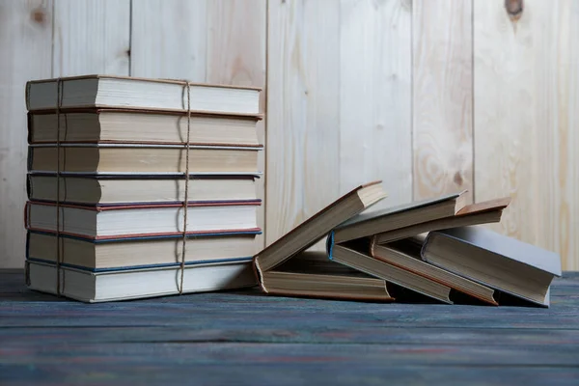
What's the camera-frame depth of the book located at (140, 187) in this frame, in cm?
Around 112.9 centimetres.
